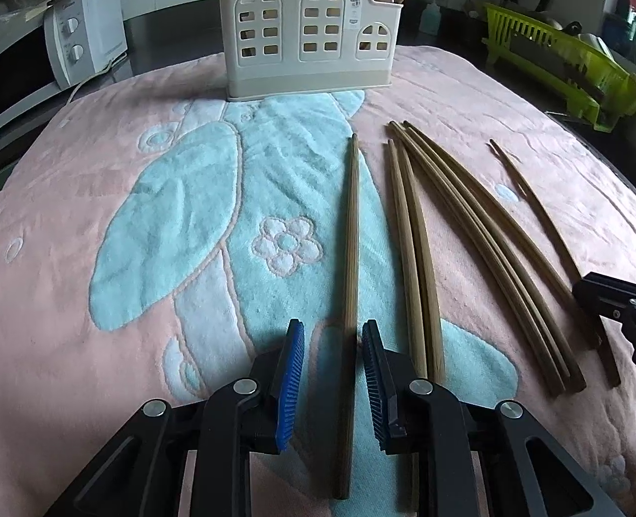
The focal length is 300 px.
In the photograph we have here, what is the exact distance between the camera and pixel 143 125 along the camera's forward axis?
255 millimetres

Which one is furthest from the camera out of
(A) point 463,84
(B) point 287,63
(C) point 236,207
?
(A) point 463,84

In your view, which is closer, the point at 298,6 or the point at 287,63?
the point at 298,6

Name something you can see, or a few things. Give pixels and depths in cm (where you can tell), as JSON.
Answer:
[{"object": "pink towel", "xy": [62, 279]}, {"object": "cream utensil holder", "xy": [309, 32], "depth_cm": 23.9}]

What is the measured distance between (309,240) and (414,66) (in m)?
0.394

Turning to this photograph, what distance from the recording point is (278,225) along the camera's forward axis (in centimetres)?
17.1

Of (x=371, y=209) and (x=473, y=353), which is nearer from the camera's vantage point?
(x=473, y=353)

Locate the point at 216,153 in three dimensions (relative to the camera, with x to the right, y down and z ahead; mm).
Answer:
(-79, -81, 215)

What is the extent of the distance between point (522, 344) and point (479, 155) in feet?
0.571

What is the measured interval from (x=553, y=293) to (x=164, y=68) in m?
0.597

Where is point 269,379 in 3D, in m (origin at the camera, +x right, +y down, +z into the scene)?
(-0.014, 0.035, 0.083)

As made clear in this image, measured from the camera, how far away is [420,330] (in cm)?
12.8

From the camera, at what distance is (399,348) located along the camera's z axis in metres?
0.129

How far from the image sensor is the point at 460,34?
746mm

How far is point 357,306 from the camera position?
0.463 feet

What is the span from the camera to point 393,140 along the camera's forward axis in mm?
231

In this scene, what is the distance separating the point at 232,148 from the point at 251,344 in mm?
159

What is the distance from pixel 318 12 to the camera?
222 mm
